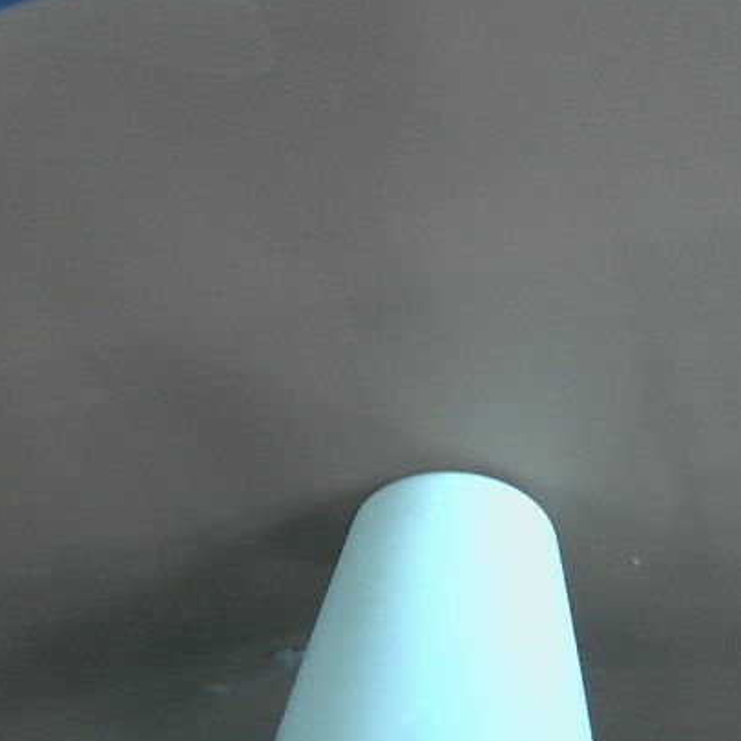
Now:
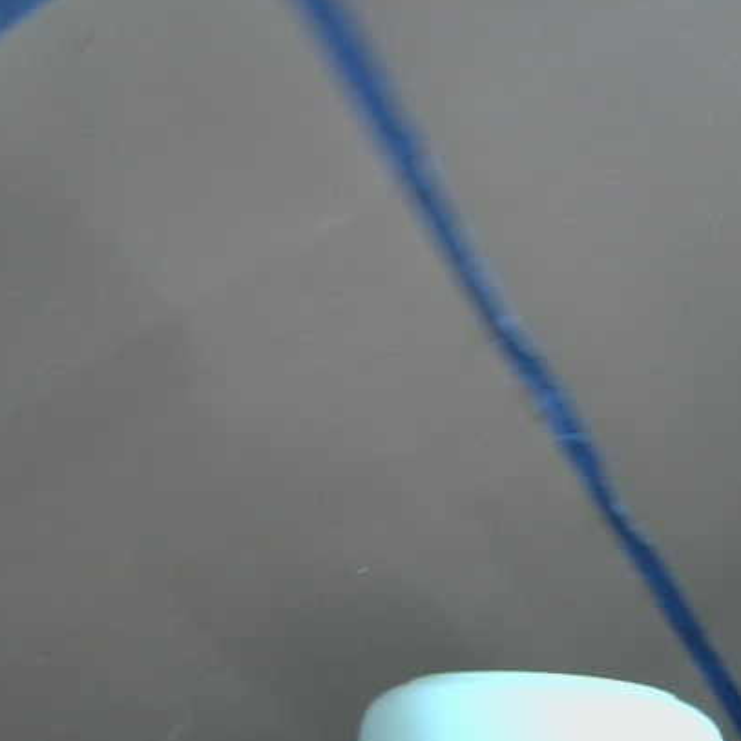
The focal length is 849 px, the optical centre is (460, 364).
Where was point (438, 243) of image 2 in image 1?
out of view
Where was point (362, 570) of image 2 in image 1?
[636, 562]
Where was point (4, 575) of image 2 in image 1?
[244, 456]
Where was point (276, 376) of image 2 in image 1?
[683, 350]
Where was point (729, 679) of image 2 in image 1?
out of view
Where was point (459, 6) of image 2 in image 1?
out of view
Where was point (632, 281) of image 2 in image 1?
out of view
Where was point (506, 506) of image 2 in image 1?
out of view
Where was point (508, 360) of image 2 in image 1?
out of view
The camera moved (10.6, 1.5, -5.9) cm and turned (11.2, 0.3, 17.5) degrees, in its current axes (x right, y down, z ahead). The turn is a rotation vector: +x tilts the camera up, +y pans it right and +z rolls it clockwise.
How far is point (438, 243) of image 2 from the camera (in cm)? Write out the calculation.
In image 1: out of view, so can't triangulate
Depth by eye: about 23.4 cm
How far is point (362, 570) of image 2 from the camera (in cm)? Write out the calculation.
In image 1: (636, 562)
Lens distortion: small
Without the rotation = (636, 562) rotated by (-11.2, -0.3, -17.5) degrees = (723, 677)
Parallax in x = 723 - 362 = 361 px
Pixels from centre = 723 - 460 = 263 px
Depth = (focal length * move right - pixels from centre * move ahead) / parallax = (849 * 10.6 - 263 * (-5.9)) / 361 = (8999.4 - (-1551.7)) / 361 = 10551.1 / 361 = 29.2 cm
